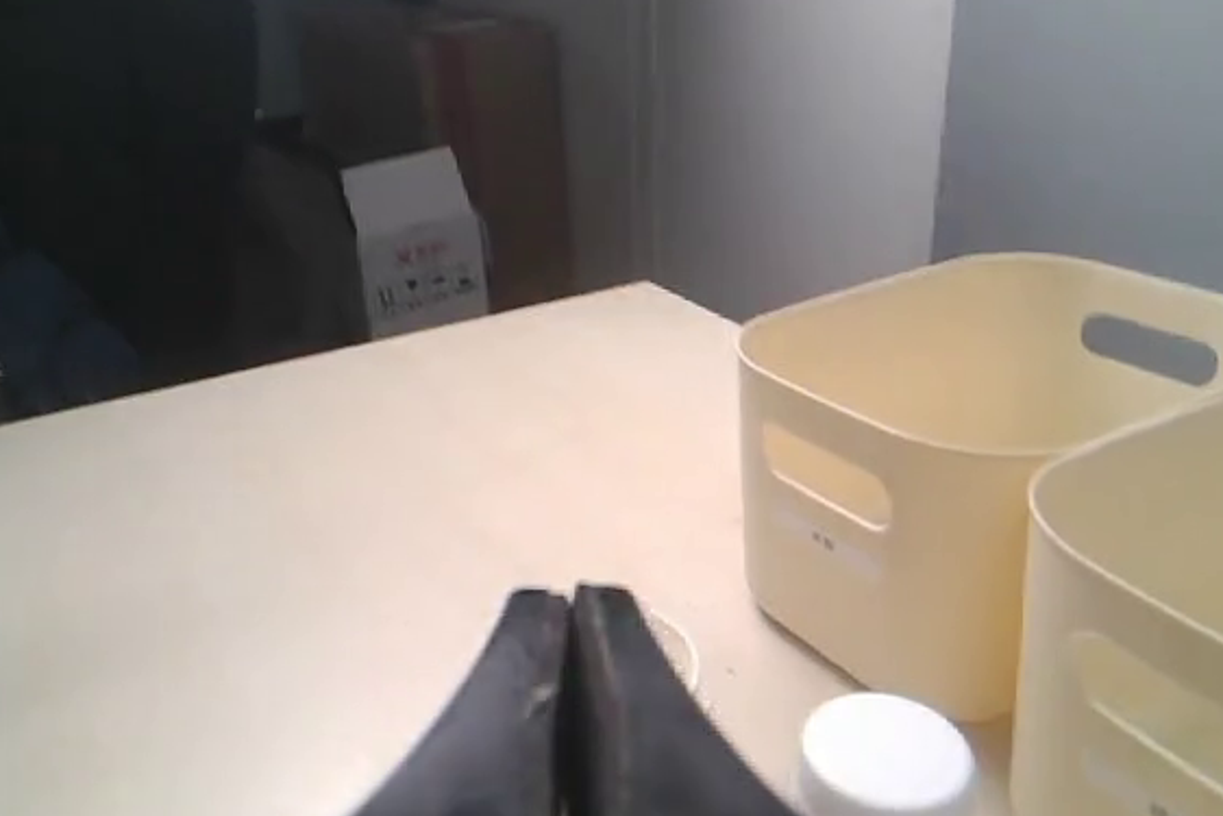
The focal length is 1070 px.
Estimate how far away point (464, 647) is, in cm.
53.8
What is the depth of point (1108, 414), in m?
0.610
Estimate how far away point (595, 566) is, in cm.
60.0
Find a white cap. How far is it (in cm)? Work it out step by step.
Pixel: (888, 771)
Edge pixels: (799, 779), (973, 789)
Span in the image = sqrt((973 - 799)^2 + (789 - 779)^2) = 174 px
Physical span: about 3.8 cm
Distance from the camera = focal length * physical span / span in the image = 1070 * 3.8 / 174 = 23.4 cm
